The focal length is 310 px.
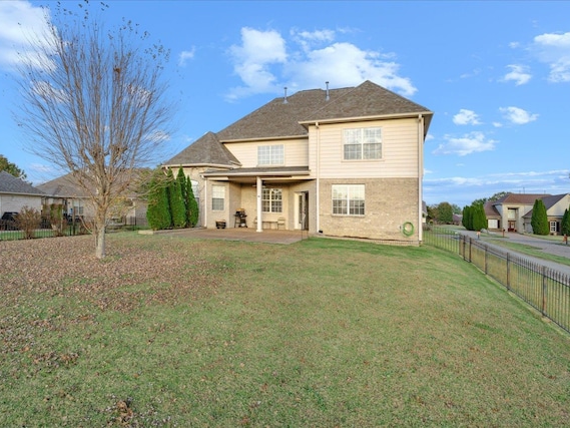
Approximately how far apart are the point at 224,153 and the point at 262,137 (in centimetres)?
270

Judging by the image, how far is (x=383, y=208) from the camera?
15.8m

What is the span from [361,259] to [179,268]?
5921mm

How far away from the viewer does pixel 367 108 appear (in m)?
16.0

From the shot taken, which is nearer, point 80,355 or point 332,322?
point 80,355

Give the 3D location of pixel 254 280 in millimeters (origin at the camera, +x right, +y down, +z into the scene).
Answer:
(-732, 1603, 7609)

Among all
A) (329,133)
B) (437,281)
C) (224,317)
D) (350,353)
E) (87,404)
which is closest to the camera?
(87,404)

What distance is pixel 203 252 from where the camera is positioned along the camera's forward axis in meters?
10.8

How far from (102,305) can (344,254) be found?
8.08 m

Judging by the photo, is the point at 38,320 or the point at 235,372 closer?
the point at 235,372

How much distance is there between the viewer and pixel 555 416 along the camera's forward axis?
11.6 ft

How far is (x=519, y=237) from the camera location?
41.9 meters

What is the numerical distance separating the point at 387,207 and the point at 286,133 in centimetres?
787

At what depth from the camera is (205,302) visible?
6026mm

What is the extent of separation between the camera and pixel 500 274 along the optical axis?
42.0ft

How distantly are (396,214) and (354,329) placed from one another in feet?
37.4

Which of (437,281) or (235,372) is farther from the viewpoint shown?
(437,281)

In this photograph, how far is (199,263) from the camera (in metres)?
9.07

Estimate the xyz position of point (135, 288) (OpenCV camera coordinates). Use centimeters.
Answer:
(-320, 159, 663)

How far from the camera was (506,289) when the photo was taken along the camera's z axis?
10.3m

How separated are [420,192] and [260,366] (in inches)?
529

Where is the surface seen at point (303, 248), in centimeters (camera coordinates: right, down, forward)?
(70, 134, 1238)

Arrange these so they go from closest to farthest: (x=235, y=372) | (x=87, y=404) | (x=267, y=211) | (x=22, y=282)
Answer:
(x=87, y=404)
(x=235, y=372)
(x=22, y=282)
(x=267, y=211)
